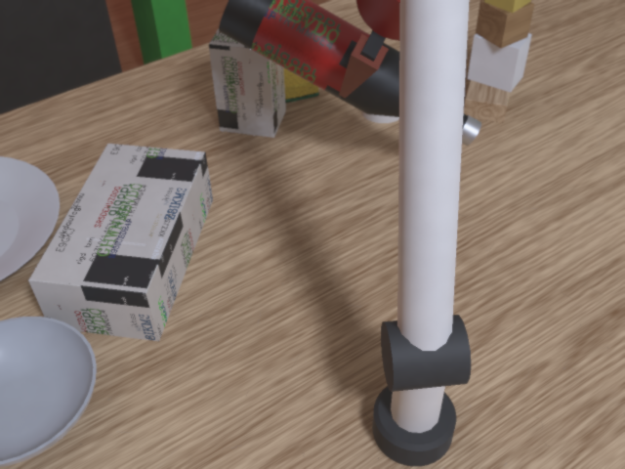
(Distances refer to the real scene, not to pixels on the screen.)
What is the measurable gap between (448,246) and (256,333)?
29.4 cm

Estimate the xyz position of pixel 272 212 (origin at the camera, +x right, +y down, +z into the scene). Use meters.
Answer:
(-0.047, -0.026, 0.876)

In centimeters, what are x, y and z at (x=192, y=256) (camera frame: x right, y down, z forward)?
(-13.5, 2.5, 82.7)

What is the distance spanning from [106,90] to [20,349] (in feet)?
1.552

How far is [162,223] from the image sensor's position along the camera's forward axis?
757 mm

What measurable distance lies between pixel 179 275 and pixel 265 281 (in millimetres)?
93

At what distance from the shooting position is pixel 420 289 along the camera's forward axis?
0.529m

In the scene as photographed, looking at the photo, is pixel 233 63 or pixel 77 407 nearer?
pixel 77 407

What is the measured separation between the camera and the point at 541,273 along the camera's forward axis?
2.625 ft

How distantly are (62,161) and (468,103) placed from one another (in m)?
0.545

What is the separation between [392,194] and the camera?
0.895 metres

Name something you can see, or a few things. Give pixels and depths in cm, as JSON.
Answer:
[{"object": "box", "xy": [246, 88], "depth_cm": 93.2}, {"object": "block", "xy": [498, 63], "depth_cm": 97.7}]

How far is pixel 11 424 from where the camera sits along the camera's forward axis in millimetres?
674

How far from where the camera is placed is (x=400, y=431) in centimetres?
62.8

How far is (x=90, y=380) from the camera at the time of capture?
2.231 feet

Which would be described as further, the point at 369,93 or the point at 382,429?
the point at 369,93

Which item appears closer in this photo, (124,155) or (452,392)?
(452,392)

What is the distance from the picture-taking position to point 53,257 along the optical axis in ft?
2.379
